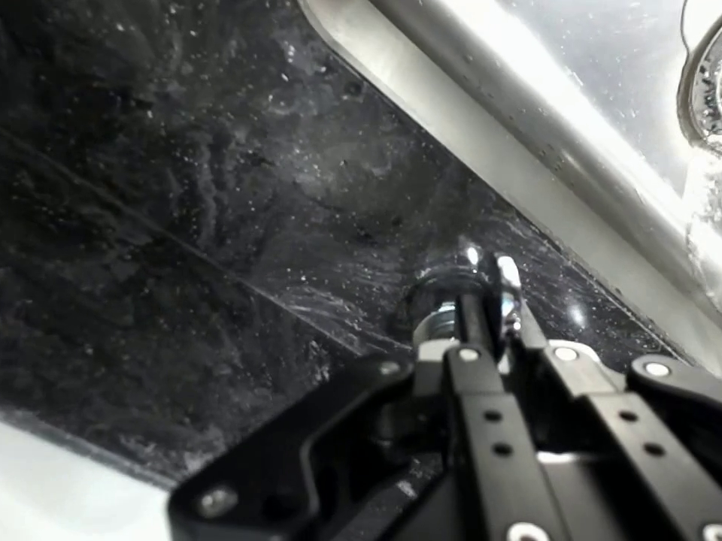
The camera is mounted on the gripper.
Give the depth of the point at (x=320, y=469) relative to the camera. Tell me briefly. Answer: The camera is separated from the point at (x=320, y=469) by 0.096 meters.
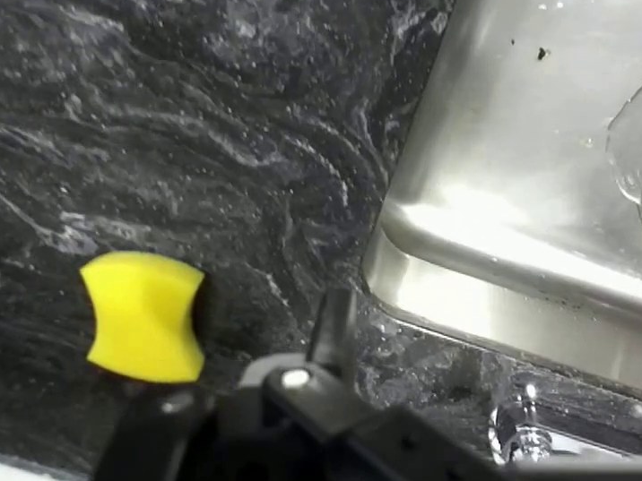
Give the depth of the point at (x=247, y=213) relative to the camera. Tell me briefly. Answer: The camera is separated from the point at (x=247, y=213) by 0.436 meters.
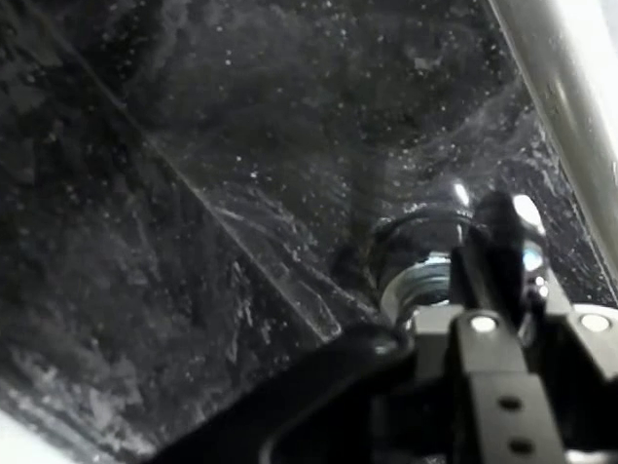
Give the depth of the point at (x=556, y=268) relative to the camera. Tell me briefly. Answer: The camera is separated from the point at (x=556, y=268) by 0.267 meters.
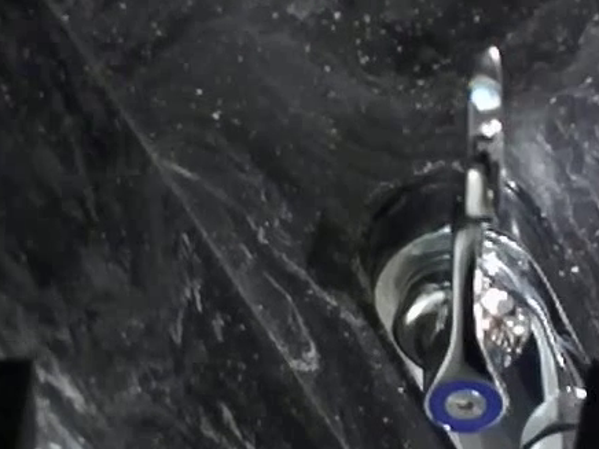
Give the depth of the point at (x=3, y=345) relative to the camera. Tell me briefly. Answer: The camera is separated from the point at (x=3, y=345) by 0.192 meters.
